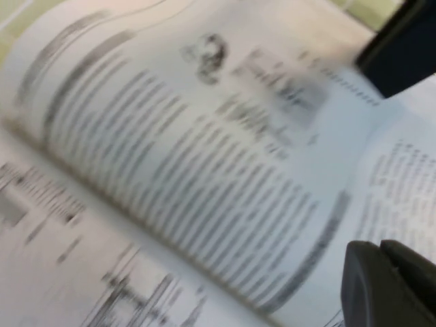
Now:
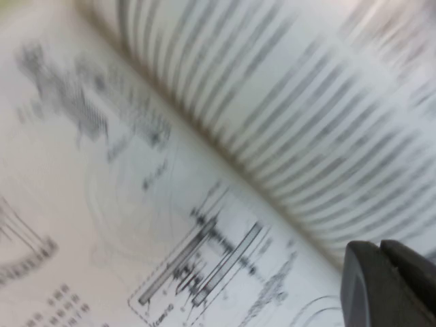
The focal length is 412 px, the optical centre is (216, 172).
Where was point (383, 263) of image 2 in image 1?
on the gripper
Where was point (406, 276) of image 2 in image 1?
on the gripper
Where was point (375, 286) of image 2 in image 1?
on the gripper
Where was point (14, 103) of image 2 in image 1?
out of view
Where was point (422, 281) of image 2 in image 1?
on the gripper
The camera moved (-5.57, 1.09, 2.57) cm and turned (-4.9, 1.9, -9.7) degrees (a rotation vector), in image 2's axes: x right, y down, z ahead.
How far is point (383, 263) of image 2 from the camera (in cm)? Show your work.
Same point in image 1: it moves with the camera, so can't triangulate
Depth ≈ 9.3 cm
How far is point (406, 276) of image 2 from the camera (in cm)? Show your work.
Same point in image 1: it moves with the camera, so can't triangulate
Depth ≈ 8.8 cm
